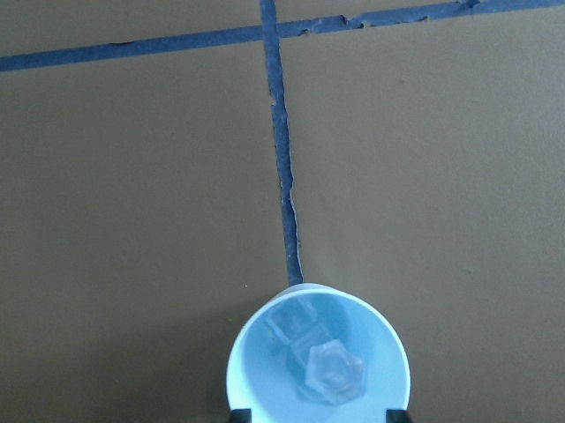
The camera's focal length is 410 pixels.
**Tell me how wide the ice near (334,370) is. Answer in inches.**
1.4

